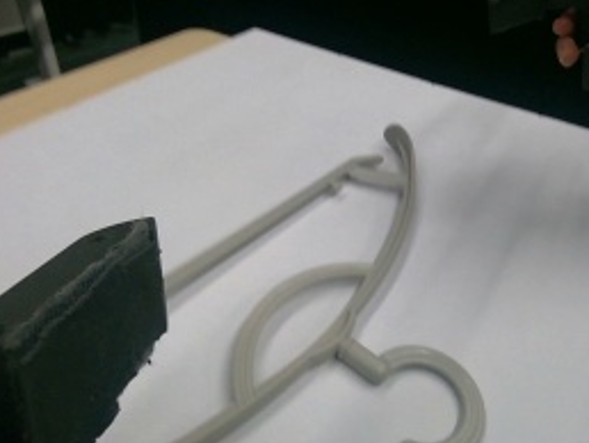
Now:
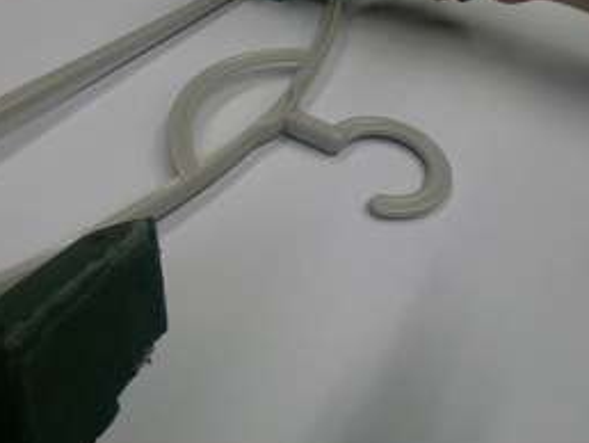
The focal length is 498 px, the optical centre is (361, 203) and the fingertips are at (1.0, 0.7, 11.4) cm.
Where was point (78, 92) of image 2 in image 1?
[174, 294]
